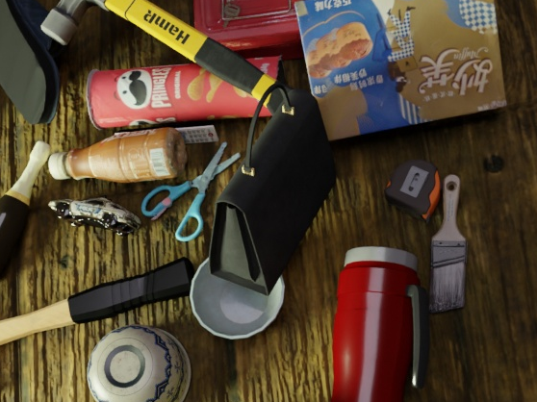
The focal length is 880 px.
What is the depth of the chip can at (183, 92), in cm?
105.1
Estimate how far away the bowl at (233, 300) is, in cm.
98.2
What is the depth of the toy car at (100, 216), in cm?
104.8
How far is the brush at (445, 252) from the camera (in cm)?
94.6
